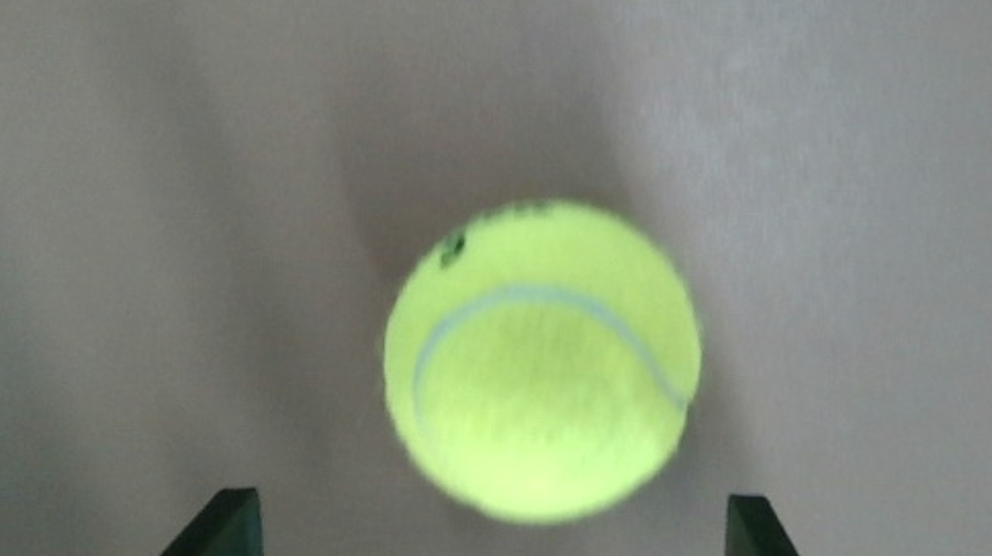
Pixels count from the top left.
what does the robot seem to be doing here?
It looks like the gripper is lining up with a tennis ball to pick it up.
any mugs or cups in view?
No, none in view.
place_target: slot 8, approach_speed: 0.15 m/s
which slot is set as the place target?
Slot 8
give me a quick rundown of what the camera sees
A yellow-green tennis ball with a pale curved seam and some dark printing sits on a plain grey surface. Two dark gripper fingertips poke in at the bottom edge, one on each side of the ball. The image is a bit blurry and there are soft shadows on the surface.
